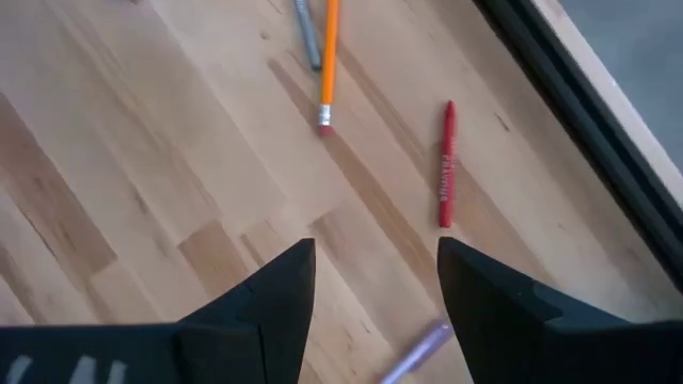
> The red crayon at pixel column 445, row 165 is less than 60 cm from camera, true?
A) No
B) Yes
B)
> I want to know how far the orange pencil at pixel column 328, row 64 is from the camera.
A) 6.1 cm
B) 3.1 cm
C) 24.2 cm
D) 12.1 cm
C)
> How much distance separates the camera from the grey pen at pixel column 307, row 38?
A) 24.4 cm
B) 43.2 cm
A)
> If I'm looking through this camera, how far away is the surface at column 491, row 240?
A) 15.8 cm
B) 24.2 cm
B)
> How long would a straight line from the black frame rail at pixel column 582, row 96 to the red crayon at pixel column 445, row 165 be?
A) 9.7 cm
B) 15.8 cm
A)
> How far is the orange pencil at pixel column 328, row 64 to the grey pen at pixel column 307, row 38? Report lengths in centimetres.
2.4 cm
